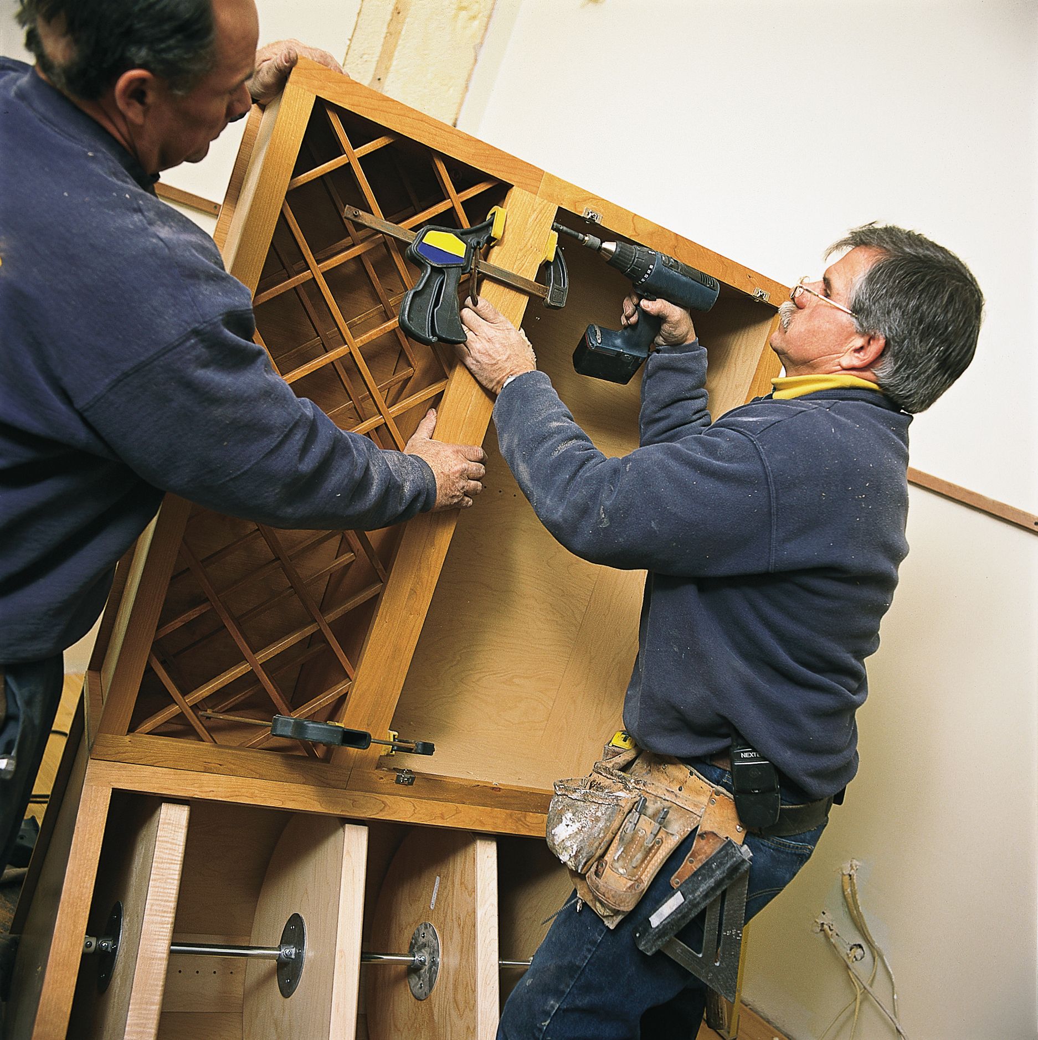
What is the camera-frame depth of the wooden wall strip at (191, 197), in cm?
238.9
